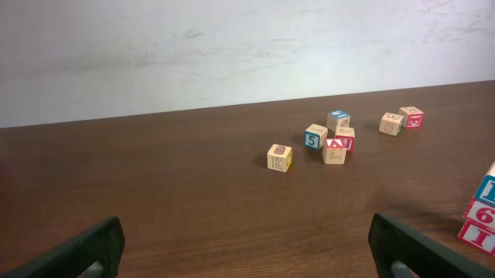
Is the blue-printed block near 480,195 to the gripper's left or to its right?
right
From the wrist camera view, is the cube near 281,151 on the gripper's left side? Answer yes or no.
no
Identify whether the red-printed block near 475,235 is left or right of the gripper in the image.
right
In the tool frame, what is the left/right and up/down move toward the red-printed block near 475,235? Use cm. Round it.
right: 23 cm, then down: 13 cm
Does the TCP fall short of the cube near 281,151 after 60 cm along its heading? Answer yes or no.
no
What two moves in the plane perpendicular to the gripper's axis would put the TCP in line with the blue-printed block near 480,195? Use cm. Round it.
right: 22 cm, then down: 8 cm
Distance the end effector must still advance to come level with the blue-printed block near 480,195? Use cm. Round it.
12 cm
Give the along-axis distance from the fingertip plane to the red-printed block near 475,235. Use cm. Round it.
12 cm
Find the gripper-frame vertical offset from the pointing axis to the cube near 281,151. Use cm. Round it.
down: 11 cm
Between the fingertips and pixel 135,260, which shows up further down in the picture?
pixel 135,260
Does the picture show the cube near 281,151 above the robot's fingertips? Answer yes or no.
yes
